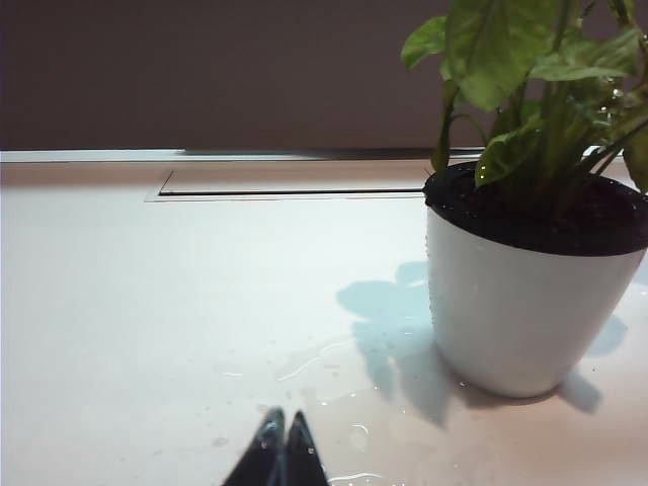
In camera coordinates, the spot at (399, 122) has a depth of 70.1 cm.
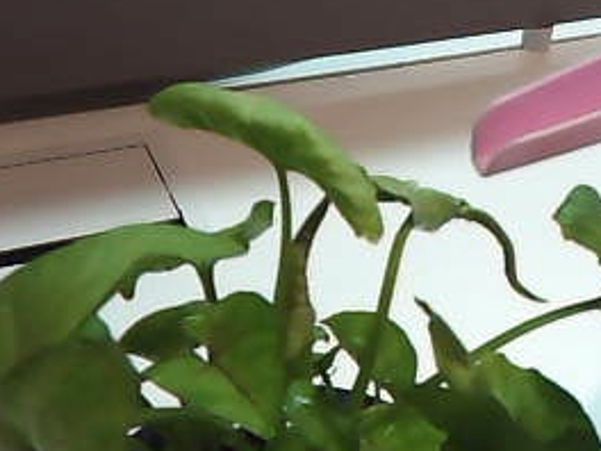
In camera coordinates, the spot at (73, 294) has a depth of 18.5 cm.
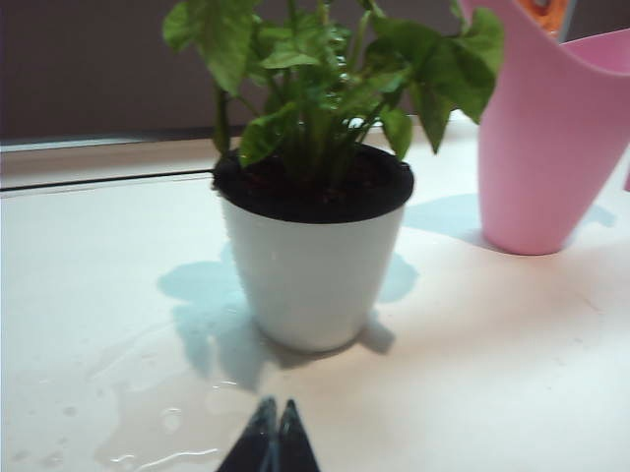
In camera coordinates, the spot at (334, 76) has a depth of 21.9 cm.
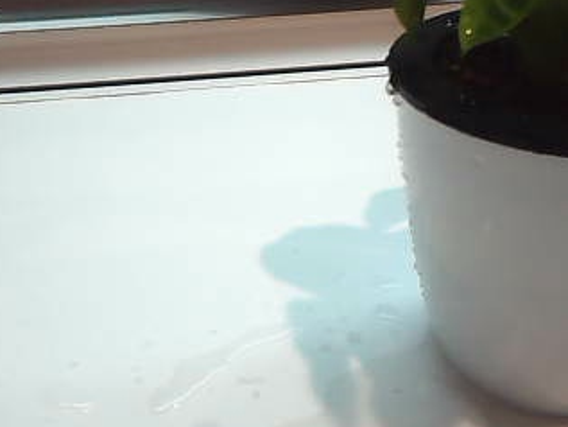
In camera coordinates, the spot at (99, 336) has a depth of 36.2 cm.
